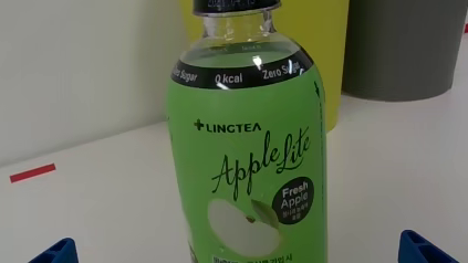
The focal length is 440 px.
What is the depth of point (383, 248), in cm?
30.5
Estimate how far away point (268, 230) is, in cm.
16.4
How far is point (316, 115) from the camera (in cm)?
15.8
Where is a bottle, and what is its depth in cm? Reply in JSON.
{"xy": [246, 119], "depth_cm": 14.5}
